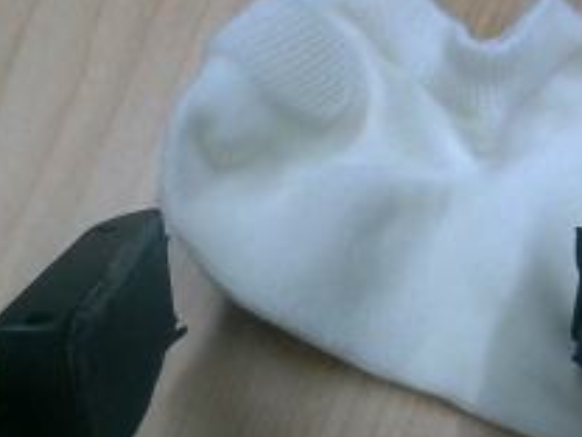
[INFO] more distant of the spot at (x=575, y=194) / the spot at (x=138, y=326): the spot at (x=575, y=194)
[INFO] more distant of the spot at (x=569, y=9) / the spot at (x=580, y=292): the spot at (x=569, y=9)
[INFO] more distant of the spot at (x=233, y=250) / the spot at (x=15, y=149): the spot at (x=15, y=149)
